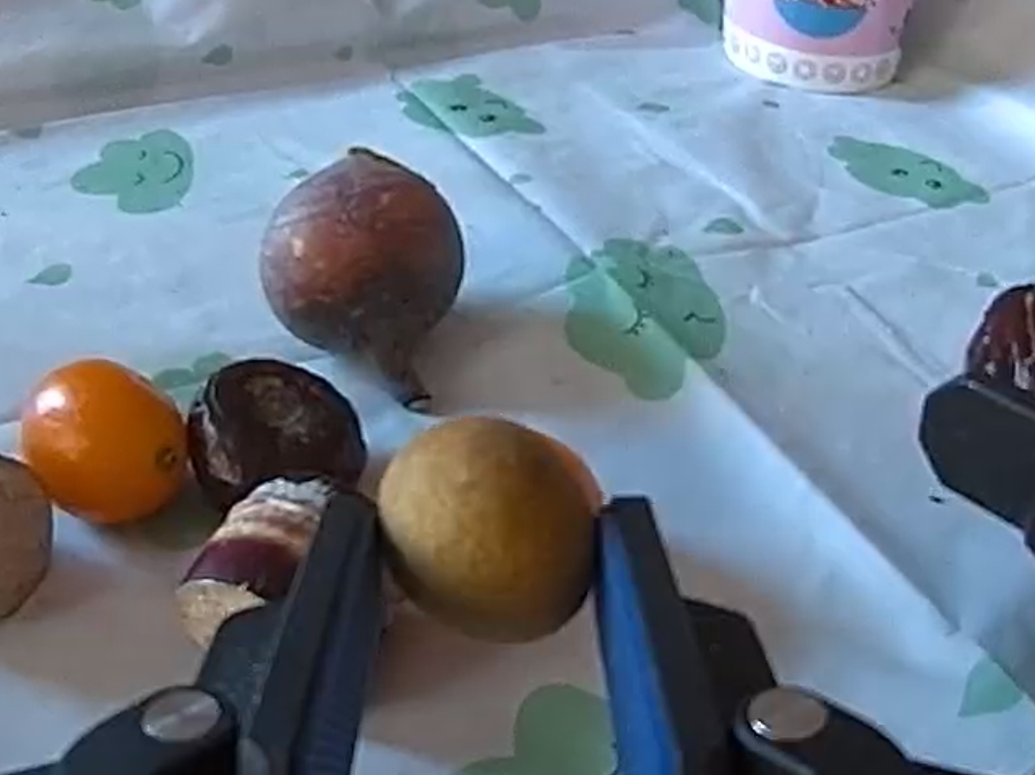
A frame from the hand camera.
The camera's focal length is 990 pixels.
Ignore everything else; how wide is the small yellow-brown round fruit at 480,503?

0.024 m

